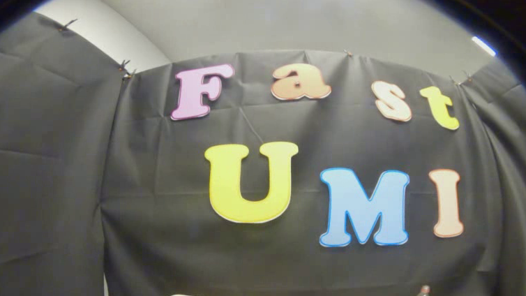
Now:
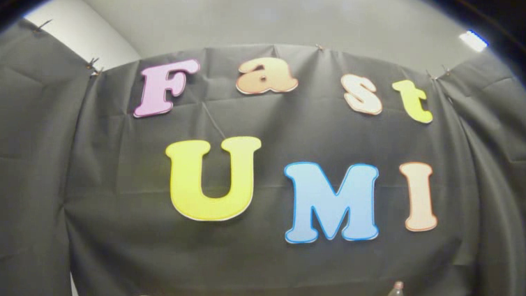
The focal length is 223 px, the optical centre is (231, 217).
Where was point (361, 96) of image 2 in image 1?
[391, 103]
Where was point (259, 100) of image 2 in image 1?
[295, 106]
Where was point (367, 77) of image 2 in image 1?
[396, 84]
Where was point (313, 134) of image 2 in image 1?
[347, 140]
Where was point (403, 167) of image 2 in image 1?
[433, 174]
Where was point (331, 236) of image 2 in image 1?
[363, 240]
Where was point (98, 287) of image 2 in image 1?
[131, 286]
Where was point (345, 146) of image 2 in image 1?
[378, 152]
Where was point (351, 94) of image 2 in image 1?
[382, 101]
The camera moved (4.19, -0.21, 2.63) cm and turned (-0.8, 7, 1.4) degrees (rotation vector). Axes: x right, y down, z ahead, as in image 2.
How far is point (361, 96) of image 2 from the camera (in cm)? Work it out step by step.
Match in image 1: (391, 103)
Lens distortion: too large to triangulate
Depth by eye ~ 75.4 cm
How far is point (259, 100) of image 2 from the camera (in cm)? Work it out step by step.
Match in image 1: (295, 106)
Lens distortion: too large to triangulate
Depth by eye ~ 82.0 cm
